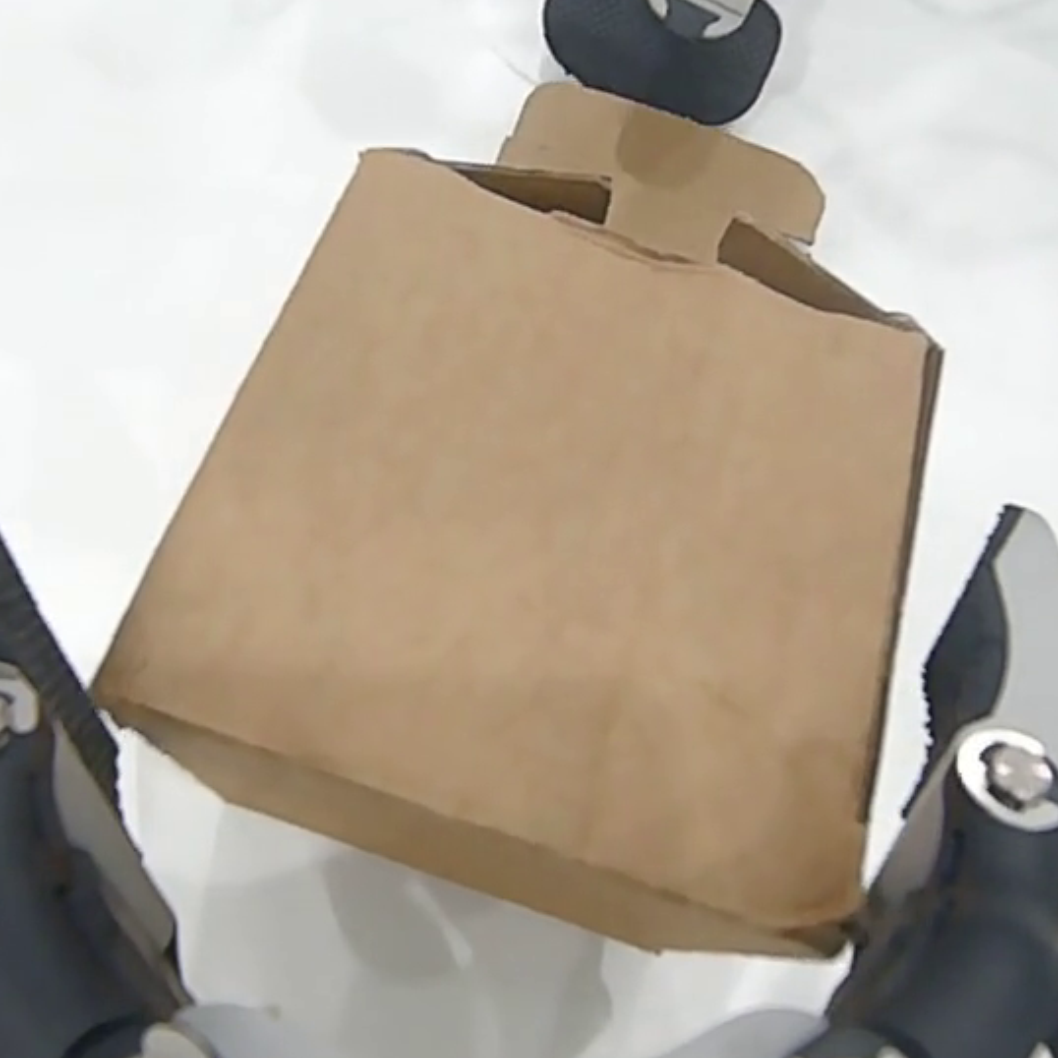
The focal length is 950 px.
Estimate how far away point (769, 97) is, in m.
0.25
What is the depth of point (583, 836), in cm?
8.7
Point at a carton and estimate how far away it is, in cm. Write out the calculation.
Location: (571, 545)
Edge pixels: (242, 383), (899, 618)
Apparent span = √((899 − 242)² + (618 − 383)²) = 698 px
Actual span ≈ 7.7 cm
Depth = focal length × actual span ÷ apparent span = 950 × 7.7 ÷ 698 = 10.5 cm
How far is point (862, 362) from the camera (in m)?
0.12
